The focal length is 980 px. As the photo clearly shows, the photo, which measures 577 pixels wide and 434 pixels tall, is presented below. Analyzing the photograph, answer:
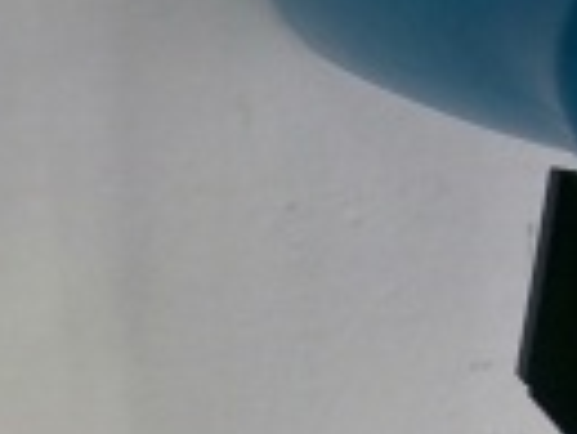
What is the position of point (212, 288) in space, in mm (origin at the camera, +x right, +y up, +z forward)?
(-23, -21, 288)

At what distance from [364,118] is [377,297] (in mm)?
54

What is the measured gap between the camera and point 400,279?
302 millimetres

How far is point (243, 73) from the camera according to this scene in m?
0.27

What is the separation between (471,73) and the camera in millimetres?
153

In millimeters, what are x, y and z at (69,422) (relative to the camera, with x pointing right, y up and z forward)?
(-66, -62, 290)

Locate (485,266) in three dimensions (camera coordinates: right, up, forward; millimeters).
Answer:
(54, -14, 307)

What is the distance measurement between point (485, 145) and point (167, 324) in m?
0.10

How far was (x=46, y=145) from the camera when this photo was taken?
10.33 inches

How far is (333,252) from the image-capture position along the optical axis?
29.4 cm

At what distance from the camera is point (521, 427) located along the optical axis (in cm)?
32.7

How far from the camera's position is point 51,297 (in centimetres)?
27.7

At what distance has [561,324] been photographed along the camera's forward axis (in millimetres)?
105

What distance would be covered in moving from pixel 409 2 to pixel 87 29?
0.373 ft

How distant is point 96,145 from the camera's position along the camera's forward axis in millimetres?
266
